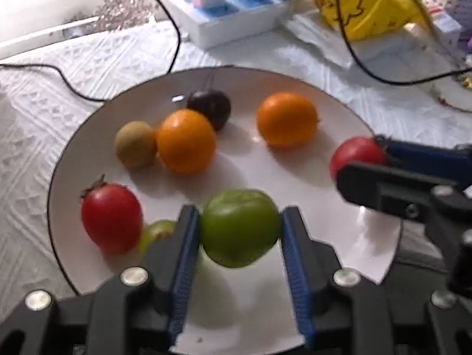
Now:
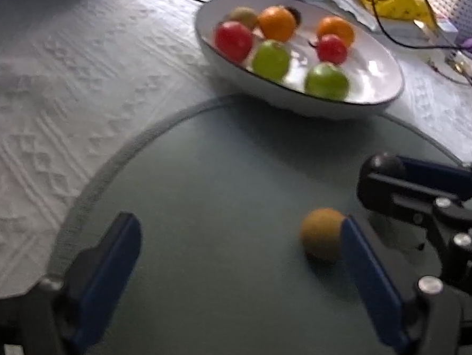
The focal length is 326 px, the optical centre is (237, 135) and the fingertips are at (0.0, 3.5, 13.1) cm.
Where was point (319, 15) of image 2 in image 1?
[257, 91]
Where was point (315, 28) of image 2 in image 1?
[254, 112]
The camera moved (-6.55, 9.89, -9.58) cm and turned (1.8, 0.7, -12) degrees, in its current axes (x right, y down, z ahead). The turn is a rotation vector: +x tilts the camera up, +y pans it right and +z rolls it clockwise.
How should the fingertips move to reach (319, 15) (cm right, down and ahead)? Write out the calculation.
In image 1: (257, 91)
Lens distortion: too large to triangulate
Estimated depth ≈ 31.0 cm
Right of the camera ≈ 8.4 cm
Down from the camera ≈ -12.2 cm
From the fingertips = (right, down, depth) - fingertips = (8.4, -12.2, 31.0) - (0.0, 3.5, 13.1) = (8.4, -15.7, 17.9) cm
Between the fingers? no
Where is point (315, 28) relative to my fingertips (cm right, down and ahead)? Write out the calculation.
In image 1: (254, 112)
Lens distortion: small
Without the rotation = (254, 112) rotated by (-1.8, -0.7, 12) degrees = (253, 126)
Shift in y = 126 - 28 = 98 px
Pixels from centre = 126 - 135 = -9 px
Depth = (focal length · move down - pixels from centre · move ahead) / shift = (326 · 9.89 - (-9) · (-9.58)) / 98 = (3224.14 - 86.22) / 98 = 3137.92 / 98 = 32.0 cm
Right of the camera ≈ 8.1 cm
Down from the camera ≈ -11.1 cm
From the fingertips = (right, down, depth) - fingertips = (8.1, -11.1, 32.0) - (0.0, 3.5, 13.1) = (8.1, -14.6, 18.9) cm
Between the fingers? no
